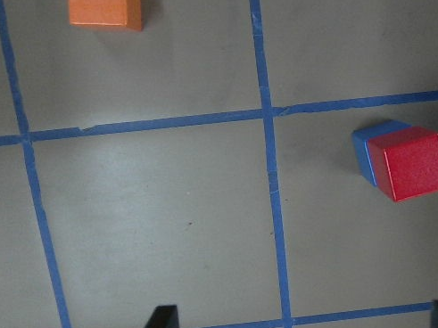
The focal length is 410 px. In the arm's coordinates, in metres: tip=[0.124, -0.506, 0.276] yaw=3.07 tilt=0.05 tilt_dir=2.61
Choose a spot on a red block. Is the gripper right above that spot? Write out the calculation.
Red block: pixel (414, 163)
Going straight down, the gripper lands at: (271, 181)
Error right in the picture ≈ 0.114 m
Error up in the picture ≈ 0.030 m
Picture right, in the arm's axes = (cos(yaw), sin(yaw)) = (cos(3.07), sin(3.07)) = (-0.997, 0.072)
Picture up, in the arm's axes = (-sin(yaw), cos(yaw)) = (-0.072, -0.997)
Move = error right × picture right + error up × picture up = 0.114 × (-0.997, 0.072) + 0.030 × (-0.072, -0.997) = (-0.116, -0.022) m
Goal = tip + move = (0.124, -0.506) + (-0.116, -0.022) = (0.008, -0.528) m
Distance to move = √((-0.116)² + (-0.022)²) = 0.118 m
Lined up (within 0.02 m)? 0.118 ≥ 0.02, so no
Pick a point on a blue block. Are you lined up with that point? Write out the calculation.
Blue block: pixel (366, 137)
Going straight down, the gripper lands at: (271, 181)
Error right in the picture ≈ 0.089 m
Error up in the picture ≈ 0.047 m
Picture right, in the arm's axes = (cos(yaw), sin(yaw)) = (cos(3.07), sin(3.07)) = (-0.997, 0.072)
Picture up, in the arm's axes = (-sin(yaw), cos(yaw)) = (-0.072, -0.997)
Move = error right × picture right + error up × picture up = 0.089 × (-0.997, 0.072) + 0.047 × (-0.072, -0.997) = (-0.092, -0.040) m
Goal = tip + move = (0.124, -0.506) + (-0.092, -0.040) = (0.032, -0.546) m
Distance to move = √((-0.092)² + (-0.040)²) = 0.100 m
Lined up (within 0.02 m)? 0.100 ≥ 0.02, so no
